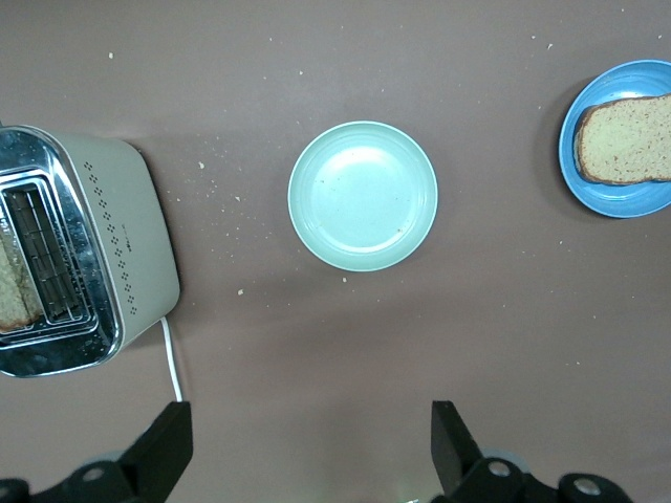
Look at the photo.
* **foreground pick, the toaster vs the bread slice at <623, 138>:** the toaster
* **width of the plate at <362, 183>:** 19.9 centimeters
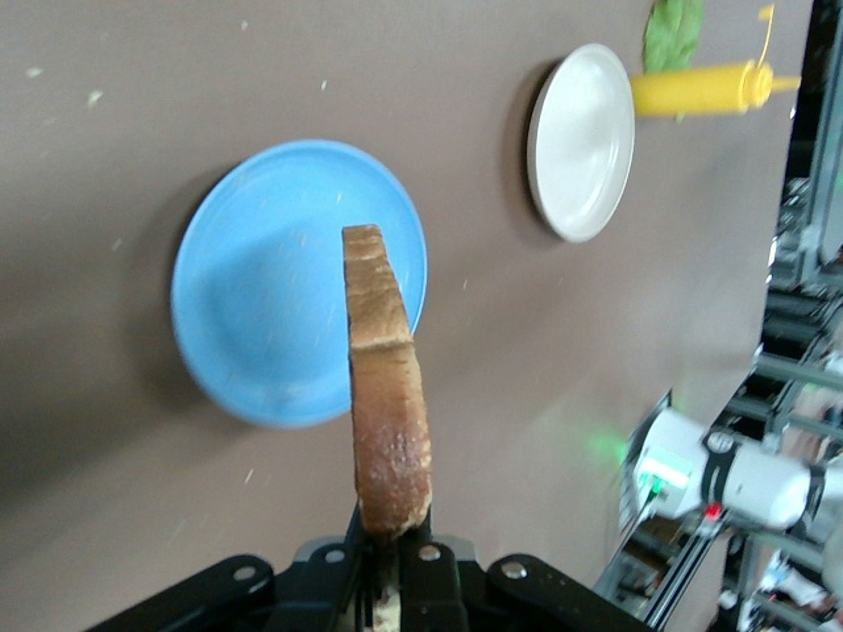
* **foreground pick, the bread slice vs the plate at <258, 282>:** the bread slice
* **width of the bread slice:** 1.7 centimeters
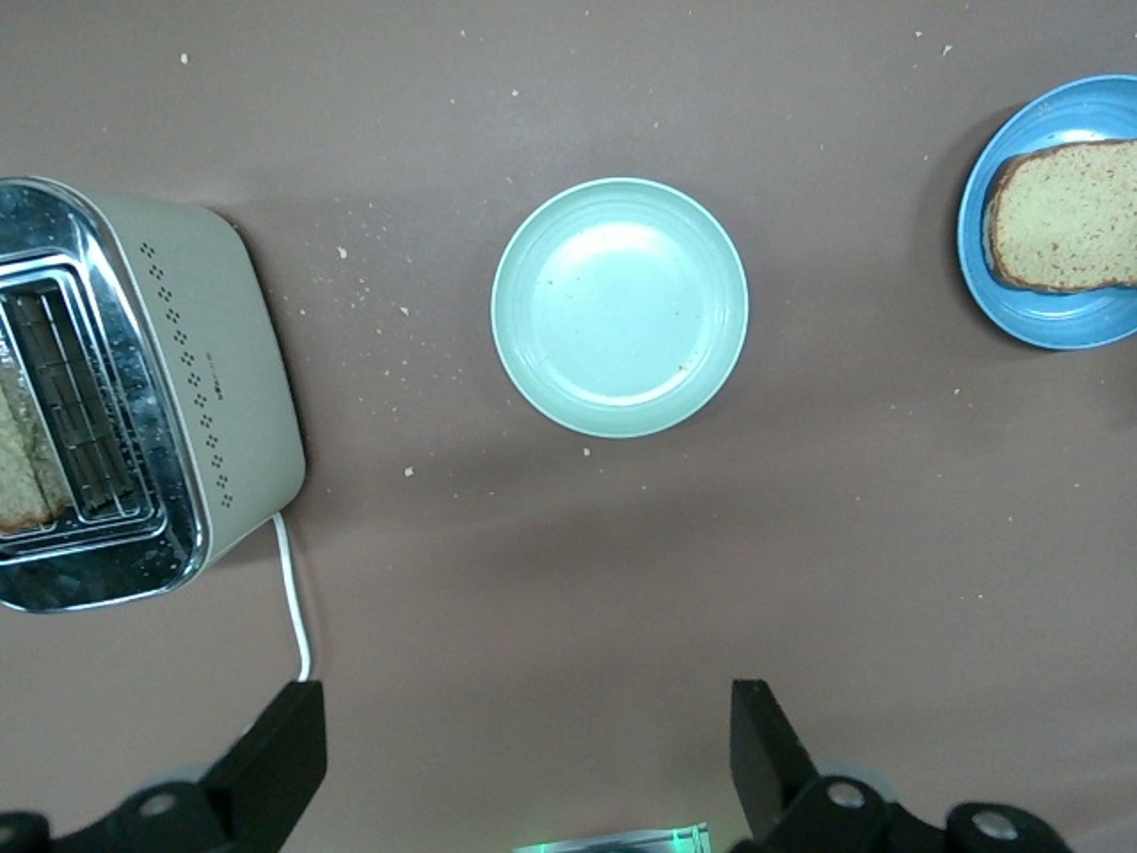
* **foreground pick, the bread slice at <1059, 226> vs the toaster:** the toaster
